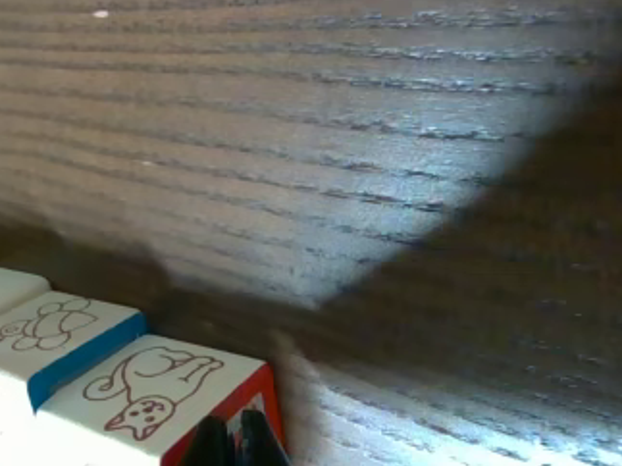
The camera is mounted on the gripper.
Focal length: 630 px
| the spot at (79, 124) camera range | 11 cm |
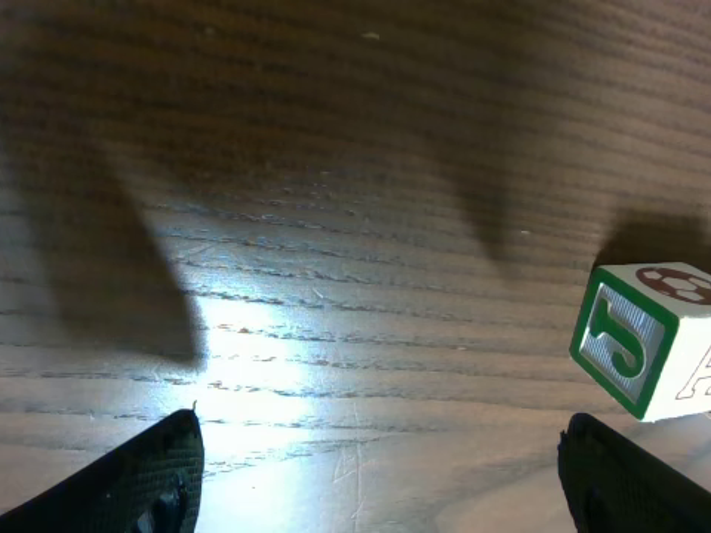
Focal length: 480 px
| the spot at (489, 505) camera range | 16 cm |
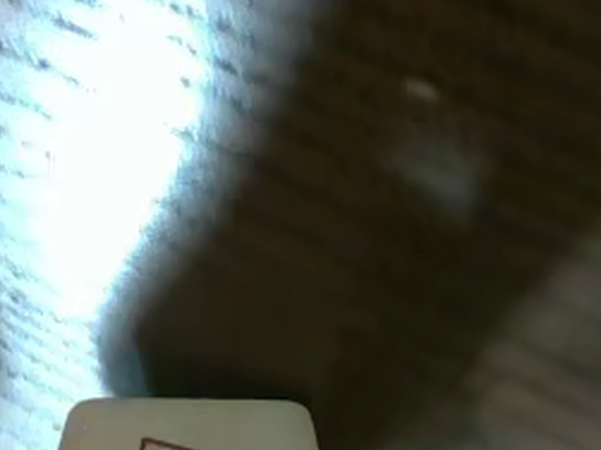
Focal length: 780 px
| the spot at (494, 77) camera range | 7 cm |
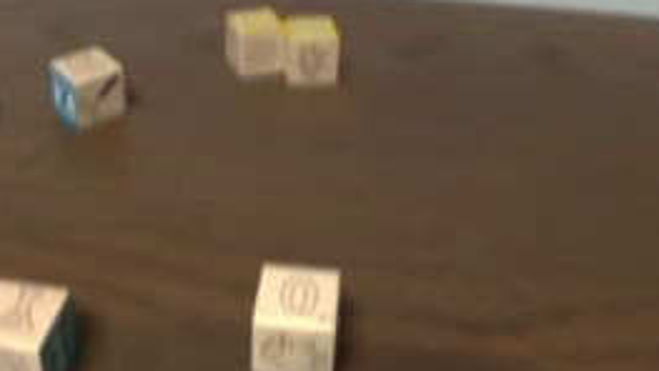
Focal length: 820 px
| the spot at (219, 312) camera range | 34 cm |
